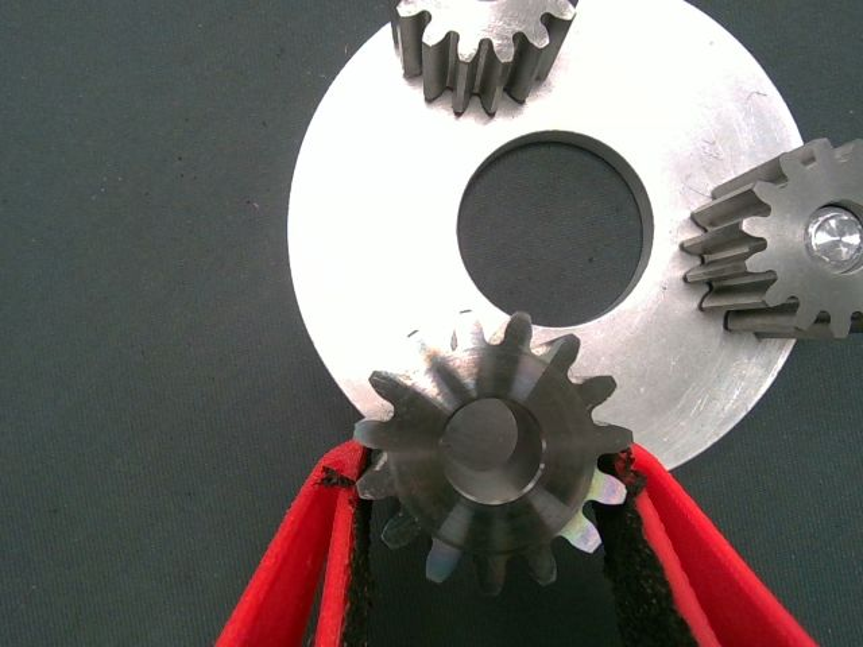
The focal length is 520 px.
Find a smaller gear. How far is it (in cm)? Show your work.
Location: (780, 248)
Opposite edges: (772, 161), (772, 336)
Apparent size = 336 − 161 = 175 px
True size ≈ 4.0 cm
Distance = focal length × true size ÷ apparent size = 520 × 4.0 ÷ 175 = 11.9 cm
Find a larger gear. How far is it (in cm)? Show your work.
Location: (507, 475)
Opposite edges: (383, 531), (609, 378)
Apparent size = √((609 − 383)² + (531 − 378)²) = 273 px
True size ≈ 4.3 cm
Distance = focal length × true size ÷ apparent size = 520 × 4.3 ÷ 273 = 8.2 cm
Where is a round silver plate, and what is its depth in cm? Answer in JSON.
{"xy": [651, 88], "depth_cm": 13.8}
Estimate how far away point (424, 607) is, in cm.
14.4
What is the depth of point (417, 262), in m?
0.138
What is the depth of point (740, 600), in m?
0.062
